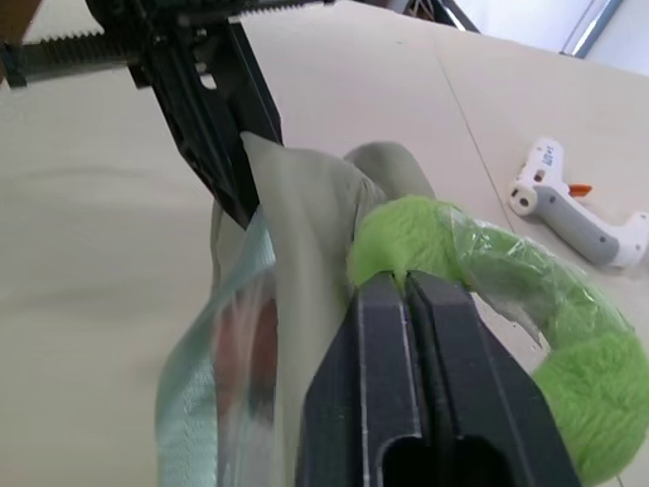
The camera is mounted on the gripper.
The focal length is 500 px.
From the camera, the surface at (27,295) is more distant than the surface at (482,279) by 15.3 cm.
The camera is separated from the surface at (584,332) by 8.9 cm.
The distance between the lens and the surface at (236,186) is 15.3 cm.
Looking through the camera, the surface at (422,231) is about 10.6 cm away.
